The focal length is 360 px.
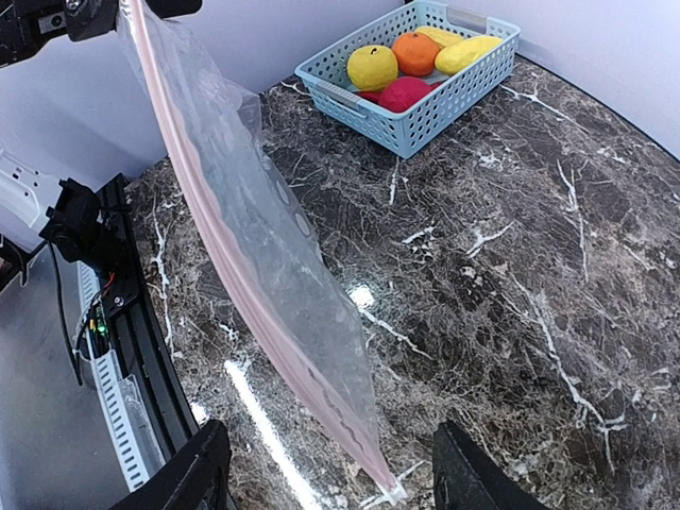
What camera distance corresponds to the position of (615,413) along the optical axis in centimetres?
24.6

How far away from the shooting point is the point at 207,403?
35.5 cm

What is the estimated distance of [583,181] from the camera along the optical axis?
14.54 inches

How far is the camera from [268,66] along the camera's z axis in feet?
2.076

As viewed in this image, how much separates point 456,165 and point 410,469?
1.138 feet

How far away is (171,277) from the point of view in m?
0.451

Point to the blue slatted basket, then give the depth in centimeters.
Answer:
(446, 101), 41.8 centimeters

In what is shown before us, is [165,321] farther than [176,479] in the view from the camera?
Yes

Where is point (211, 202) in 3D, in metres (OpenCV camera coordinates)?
(-0.032, -0.014, 0.094)

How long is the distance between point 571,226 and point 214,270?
0.429 metres

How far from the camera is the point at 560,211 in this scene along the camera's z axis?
359 mm

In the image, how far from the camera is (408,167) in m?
0.443

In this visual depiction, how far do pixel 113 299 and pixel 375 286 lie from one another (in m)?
0.364

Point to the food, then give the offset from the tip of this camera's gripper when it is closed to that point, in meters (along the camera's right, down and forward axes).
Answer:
(404, 94), offset (0.091, -0.251, 0.320)

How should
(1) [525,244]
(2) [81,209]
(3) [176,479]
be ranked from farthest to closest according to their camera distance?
1. (2) [81,209]
2. (1) [525,244]
3. (3) [176,479]

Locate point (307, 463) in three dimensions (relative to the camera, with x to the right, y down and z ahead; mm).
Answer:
(-21, 195, 303)

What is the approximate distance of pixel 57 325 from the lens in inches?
18.39

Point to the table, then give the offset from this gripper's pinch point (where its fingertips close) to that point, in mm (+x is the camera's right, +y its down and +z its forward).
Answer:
(531, 267), offset (210, -40, 246)

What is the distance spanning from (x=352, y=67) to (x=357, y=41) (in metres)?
0.064

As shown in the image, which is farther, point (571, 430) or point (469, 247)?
point (469, 247)
